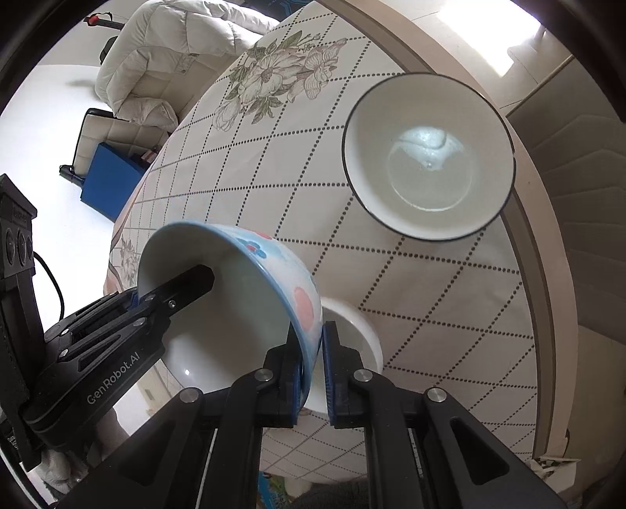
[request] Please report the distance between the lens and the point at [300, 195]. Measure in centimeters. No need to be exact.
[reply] 23
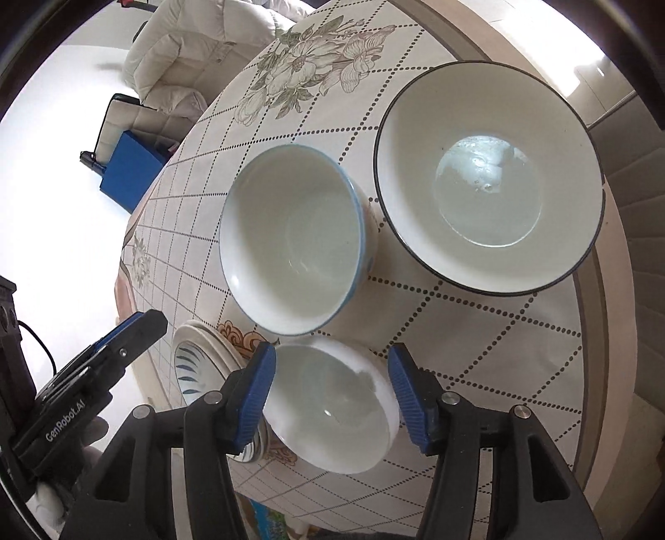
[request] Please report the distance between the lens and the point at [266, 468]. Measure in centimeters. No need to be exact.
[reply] 32
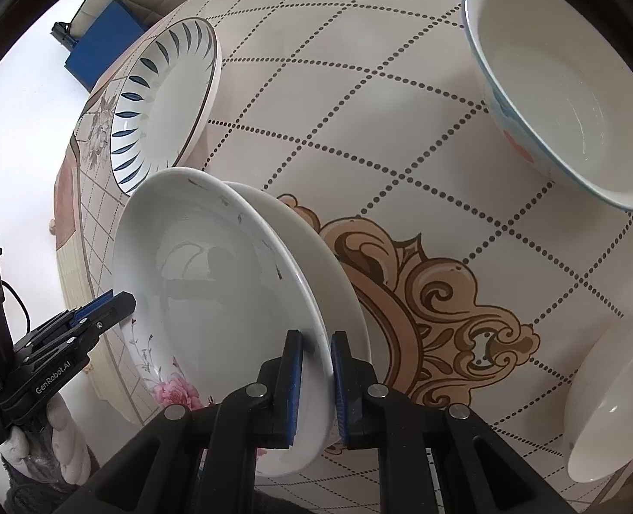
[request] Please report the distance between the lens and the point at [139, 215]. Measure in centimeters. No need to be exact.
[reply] 15
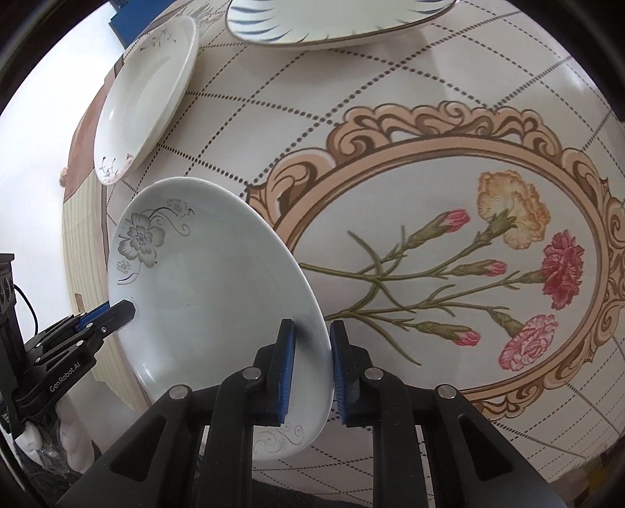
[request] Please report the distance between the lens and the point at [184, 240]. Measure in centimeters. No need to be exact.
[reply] 14
